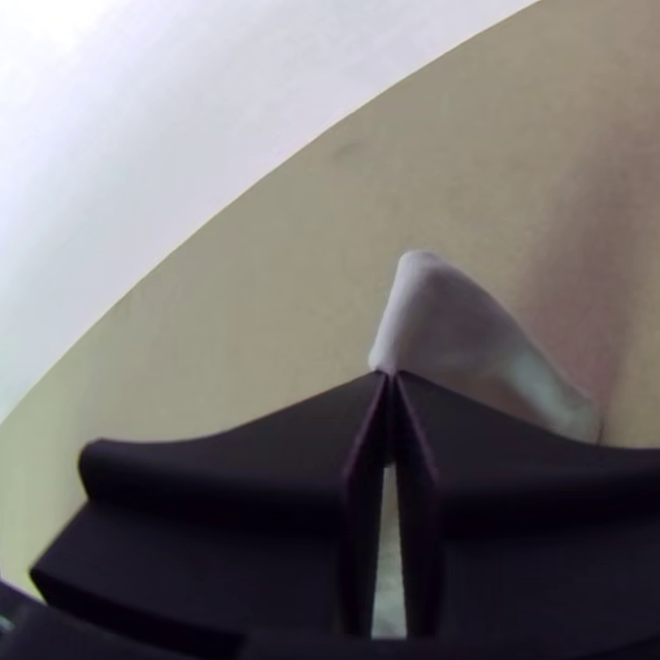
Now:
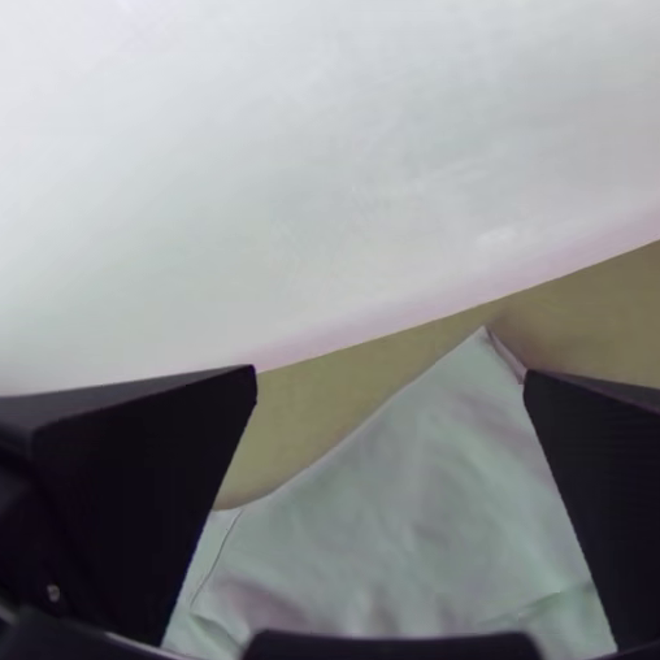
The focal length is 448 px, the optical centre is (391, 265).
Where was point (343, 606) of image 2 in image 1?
[233, 340]
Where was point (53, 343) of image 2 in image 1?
[60, 264]
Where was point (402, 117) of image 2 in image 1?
[222, 50]
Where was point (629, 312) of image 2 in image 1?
[383, 119]
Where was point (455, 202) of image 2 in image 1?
[271, 89]
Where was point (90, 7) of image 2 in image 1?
[57, 39]
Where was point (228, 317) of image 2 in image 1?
[165, 201]
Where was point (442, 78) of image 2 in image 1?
[236, 23]
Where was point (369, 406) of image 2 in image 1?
[245, 221]
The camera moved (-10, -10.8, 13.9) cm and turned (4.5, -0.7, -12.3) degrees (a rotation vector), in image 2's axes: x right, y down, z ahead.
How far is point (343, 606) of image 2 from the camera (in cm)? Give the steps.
Match in image 1: (233, 340)
Lens distortion: too large to triangulate
Depth by eye ≈ 16.6 cm
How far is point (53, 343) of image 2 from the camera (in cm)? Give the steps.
Match in image 1: (60, 264)
Lens distortion: too large to triangulate
Depth by eye ≈ 27.2 cm
